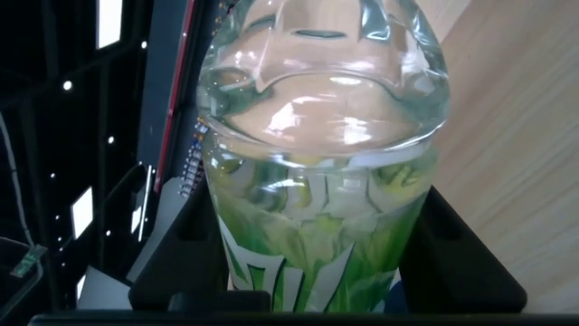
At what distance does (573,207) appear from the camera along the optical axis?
0.560 ft

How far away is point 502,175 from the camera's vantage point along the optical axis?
0.223 meters

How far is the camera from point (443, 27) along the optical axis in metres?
0.361

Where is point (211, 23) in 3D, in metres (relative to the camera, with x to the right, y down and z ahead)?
(-0.428, -0.781, 1.689)

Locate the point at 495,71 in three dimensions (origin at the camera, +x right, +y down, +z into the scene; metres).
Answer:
(0.192, -0.082, 0.271)

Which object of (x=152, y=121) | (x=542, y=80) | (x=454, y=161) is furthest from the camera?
(x=152, y=121)

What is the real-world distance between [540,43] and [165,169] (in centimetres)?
218.5

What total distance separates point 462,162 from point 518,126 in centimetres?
5.4

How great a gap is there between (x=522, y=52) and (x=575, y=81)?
6.4 centimetres

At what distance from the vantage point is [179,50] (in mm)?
1733

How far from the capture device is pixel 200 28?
1.702 metres

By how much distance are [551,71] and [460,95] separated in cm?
9.0

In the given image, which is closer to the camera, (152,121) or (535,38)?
(535,38)

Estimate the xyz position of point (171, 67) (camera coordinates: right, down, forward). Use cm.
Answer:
(-70.5, -57.5, 182.1)

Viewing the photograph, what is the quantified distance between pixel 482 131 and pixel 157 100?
2.000 meters

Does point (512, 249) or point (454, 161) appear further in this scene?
point (454, 161)

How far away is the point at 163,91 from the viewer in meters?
1.905

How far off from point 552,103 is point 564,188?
6.6cm

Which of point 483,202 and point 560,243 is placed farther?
point 483,202

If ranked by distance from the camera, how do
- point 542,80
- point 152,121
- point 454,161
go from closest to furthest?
point 542,80, point 454,161, point 152,121

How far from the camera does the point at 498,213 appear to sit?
8.43 inches

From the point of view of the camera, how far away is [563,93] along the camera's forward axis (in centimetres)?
20.2

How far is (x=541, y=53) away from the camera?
23.0 centimetres
